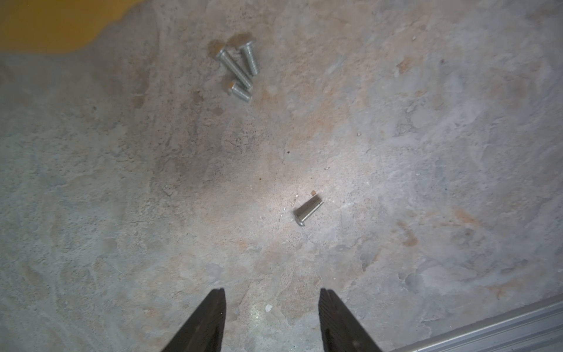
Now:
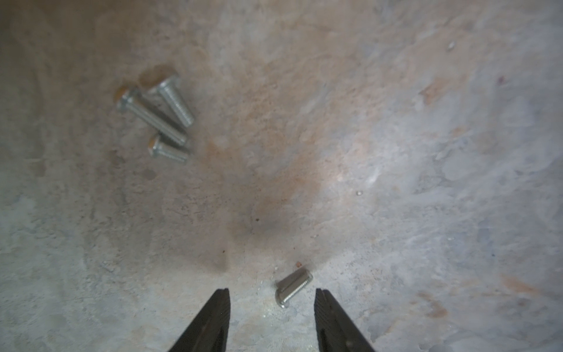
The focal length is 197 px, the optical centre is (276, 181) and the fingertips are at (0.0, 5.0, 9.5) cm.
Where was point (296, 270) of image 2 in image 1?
[311, 198]
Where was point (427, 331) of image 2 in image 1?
[404, 259]
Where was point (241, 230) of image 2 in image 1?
[275, 160]
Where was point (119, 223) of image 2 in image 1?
[186, 150]
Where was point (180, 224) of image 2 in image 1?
[232, 153]
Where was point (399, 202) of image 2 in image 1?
[384, 142]
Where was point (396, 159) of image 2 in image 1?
[382, 110]
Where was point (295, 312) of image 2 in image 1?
[306, 239]
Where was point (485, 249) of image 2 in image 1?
[440, 183]
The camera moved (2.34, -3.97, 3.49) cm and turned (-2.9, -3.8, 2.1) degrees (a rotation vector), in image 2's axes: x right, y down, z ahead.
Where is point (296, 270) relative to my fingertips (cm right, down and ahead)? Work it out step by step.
Match in image 1: (311, 198)
Lens distortion: small
With the camera's turn undone = (311, 198) rotated by (2.9, 3.8, -2.1) degrees = (325, 187)
Parallax in y = 187 - 270 = -83 px
Pixels from centre = 187 - 181 = 6 px
Depth = (focal length * move down - pixels from centre * move ahead) / parallax = (197 * (-3.97) - 6 * 3.49) / (-83) = (-782.09 - 20.94) / (-83) = -803.03 / (-83) = 9.7 cm
Right of the camera: about 1.0 cm
Down from the camera: about 4.1 cm
From the fingertips = (right, down, depth) - fingertips = (1.0, 4.1, 9.7) - (0.0, 5.0, 9.5) = (1.0, -0.9, 0.2) cm
Is that point where the fingertips would close? maybe
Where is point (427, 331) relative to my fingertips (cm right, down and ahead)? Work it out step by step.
Match in image 1: (404, 259)
Lens distortion: small
With the camera's turn undone = (404, 259) rotated by (2.9, 3.8, -2.1) degrees = (424, 246)
Parallax in y = 246 - 331 = -85 px
Pixels from centre = 246 - 181 = 65 px
Depth = (focal length * move down - pixels from centre * move ahead) / parallax = (197 * (-3.97) - 65 * 3.49) / (-85) = (-782.09 - 226.85) / (-85) = -1008.94 / (-85) = 11.9 cm
Right of the camera: about 9.2 cm
Down from the camera: about 8.4 cm
From the fingertips = (right, down, depth) - fingertips = (9.2, 8.4, 11.9) - (0.0, 5.0, 9.5) = (9.2, 3.4, 2.4) cm
Is that point where the fingertips would close? no
